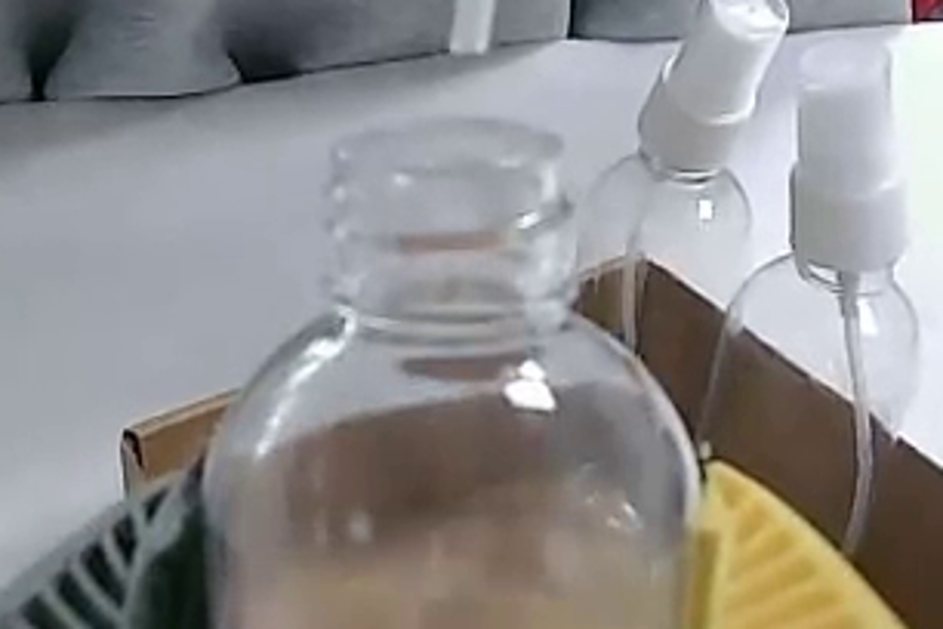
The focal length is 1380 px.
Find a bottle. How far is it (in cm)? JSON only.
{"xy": [830, 306], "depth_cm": 28.1}
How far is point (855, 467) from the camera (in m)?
0.30
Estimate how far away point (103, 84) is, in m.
0.49
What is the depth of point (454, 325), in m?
0.12
